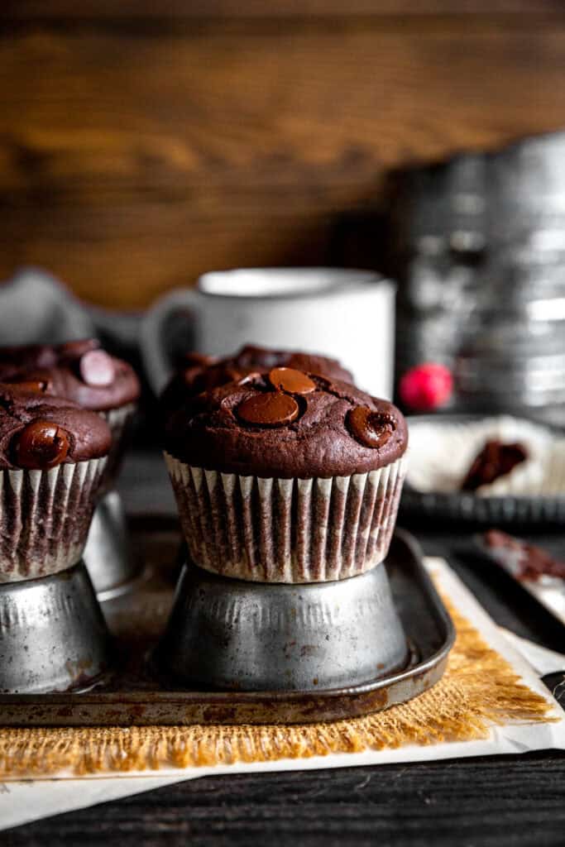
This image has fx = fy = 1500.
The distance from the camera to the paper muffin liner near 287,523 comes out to 43 centimeters.
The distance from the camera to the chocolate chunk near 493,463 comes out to 64 centimeters.
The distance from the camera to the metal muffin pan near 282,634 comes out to 44 centimeters.
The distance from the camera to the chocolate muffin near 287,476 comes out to 43 centimeters.
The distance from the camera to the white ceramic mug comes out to 69 centimeters.
